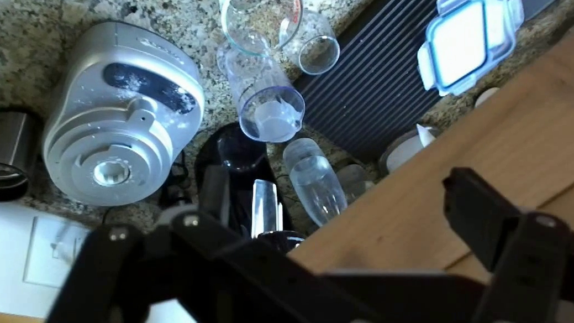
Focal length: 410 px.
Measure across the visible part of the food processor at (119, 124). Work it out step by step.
Actual size ≈ 27.9 cm
Edge pixels: (85, 204), (159, 35)
Size in the image = √((159 - 85)² + (204 - 35)²) = 184 px
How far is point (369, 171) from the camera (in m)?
0.982
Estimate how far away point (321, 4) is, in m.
0.693
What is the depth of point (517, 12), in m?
0.800
